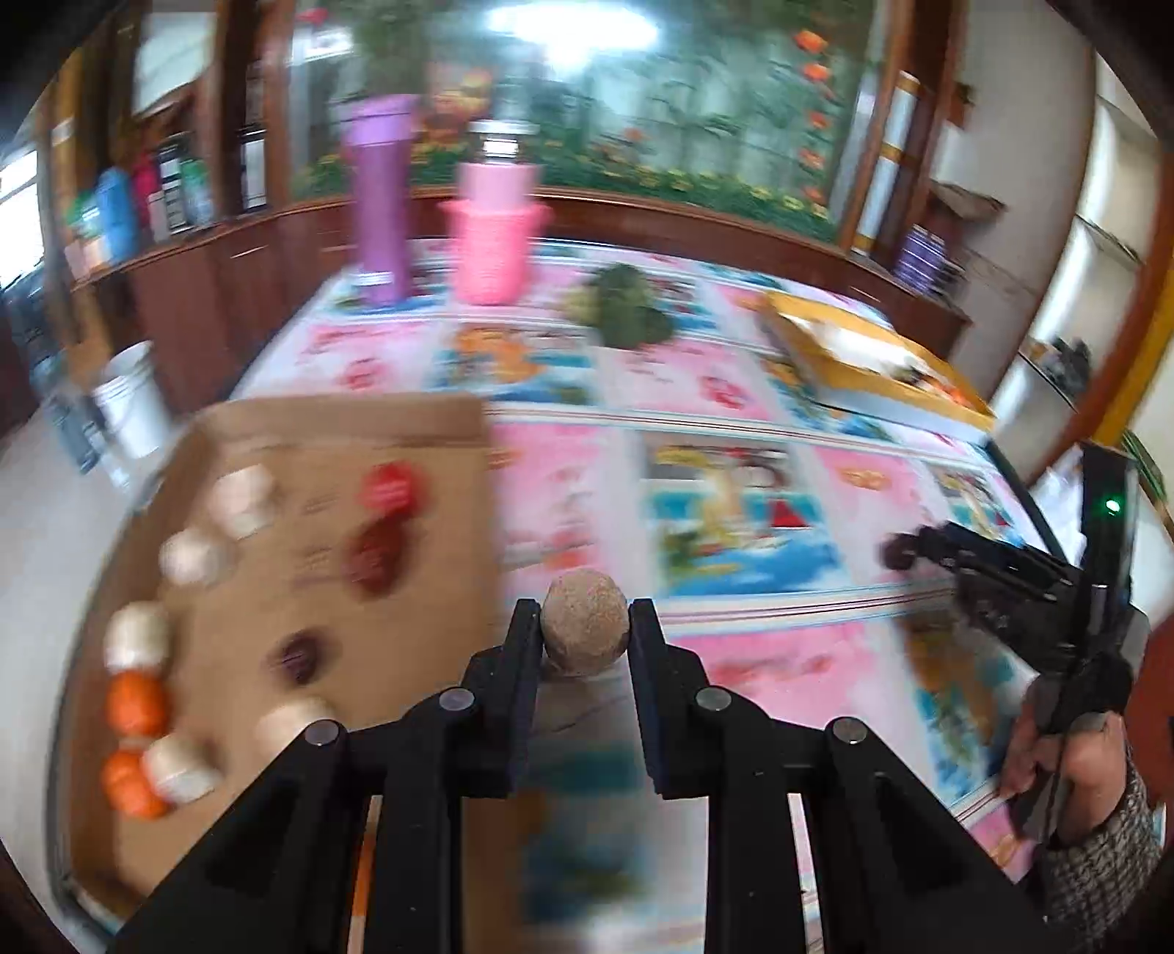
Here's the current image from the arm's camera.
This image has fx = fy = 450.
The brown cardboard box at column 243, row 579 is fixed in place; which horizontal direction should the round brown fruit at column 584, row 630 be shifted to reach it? left
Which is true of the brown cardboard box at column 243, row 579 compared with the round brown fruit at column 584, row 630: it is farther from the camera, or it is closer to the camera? farther
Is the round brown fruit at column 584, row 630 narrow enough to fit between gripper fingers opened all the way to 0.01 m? No
